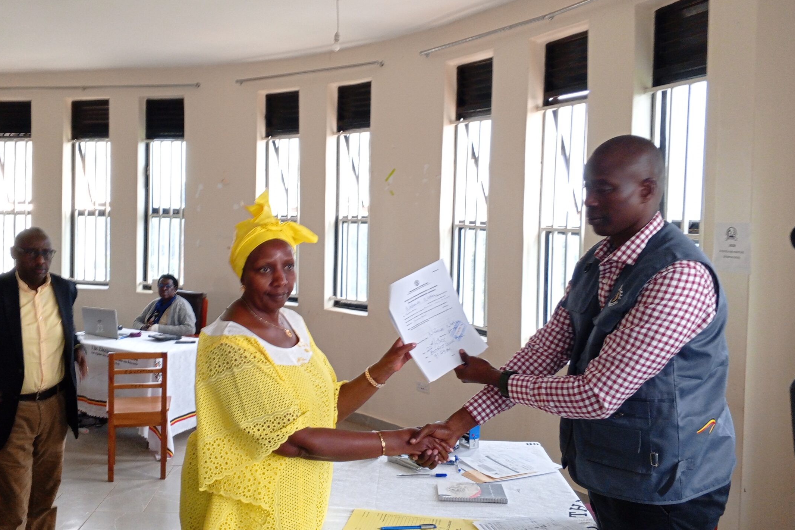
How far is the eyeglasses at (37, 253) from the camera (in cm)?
323.0
